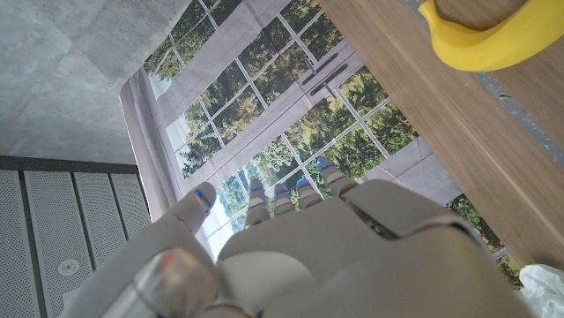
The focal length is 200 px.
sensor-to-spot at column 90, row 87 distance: 92.5 cm
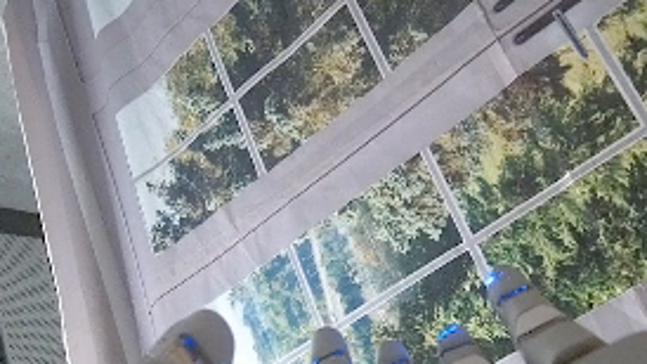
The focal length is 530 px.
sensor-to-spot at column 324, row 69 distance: 68.6 cm
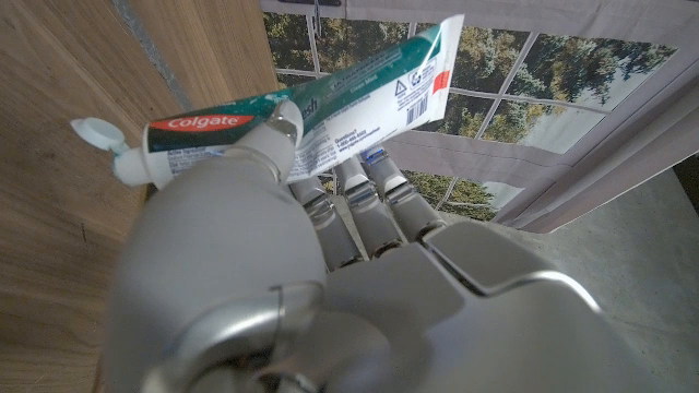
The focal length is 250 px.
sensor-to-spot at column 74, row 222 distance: 24.9 cm
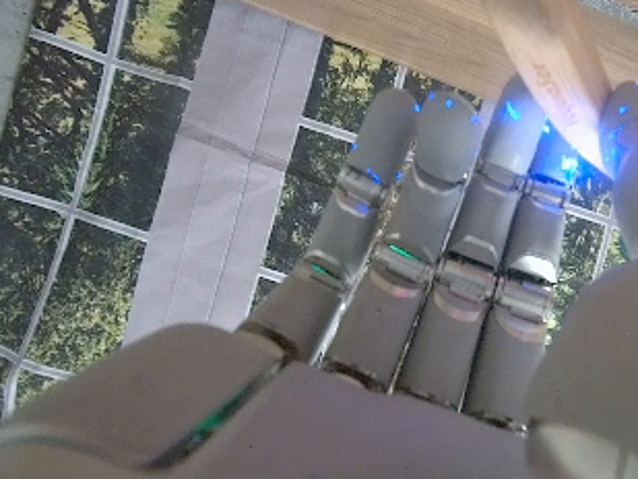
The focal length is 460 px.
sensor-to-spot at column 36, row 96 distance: 78.4 cm
